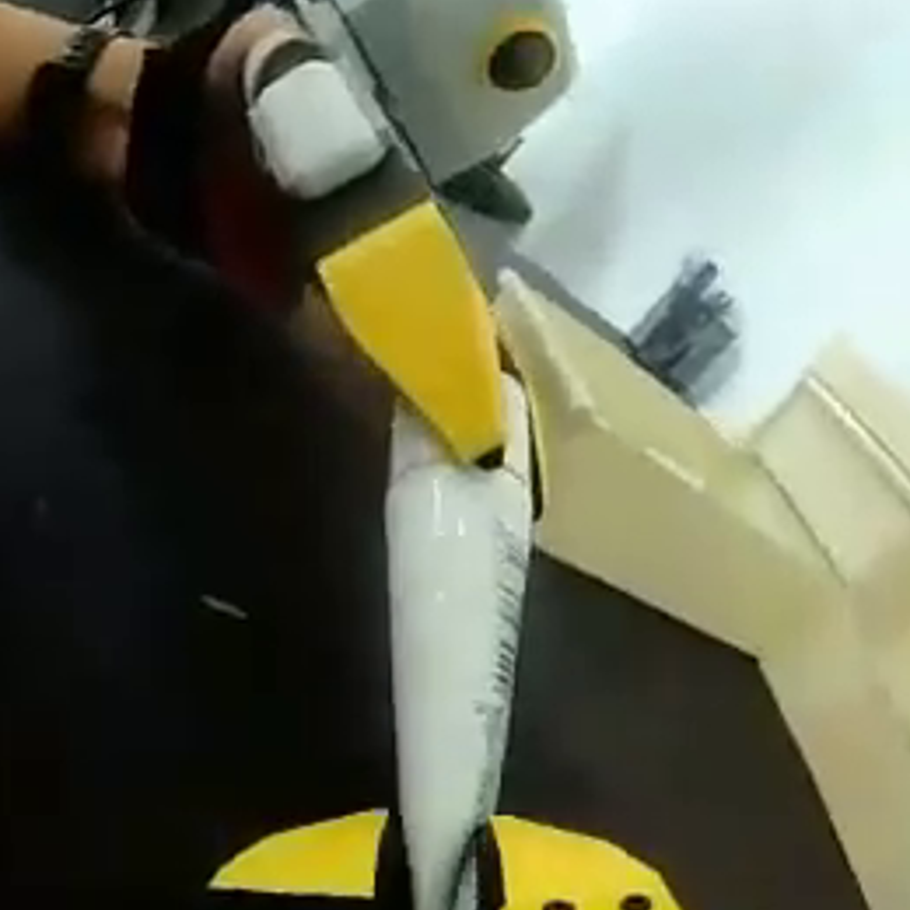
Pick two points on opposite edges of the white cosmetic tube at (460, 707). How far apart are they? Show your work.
Real size ~ 1.9 cm
Edge pixels: (393, 707), (509, 707)
Size in the image = 509 - 393 = 116 px
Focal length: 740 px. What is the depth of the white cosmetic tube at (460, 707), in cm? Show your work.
Distance = focal length * real size / size in the image = 740 * 1.9 / 116 = 12.1 cm
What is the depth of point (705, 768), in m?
0.237
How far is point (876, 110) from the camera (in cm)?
74.4
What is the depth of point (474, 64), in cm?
18.8
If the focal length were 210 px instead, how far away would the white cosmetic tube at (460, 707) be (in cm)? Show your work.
Distance = focal length * real size / size in the image = 210 * 1.9 / 116 = 3.4 cm
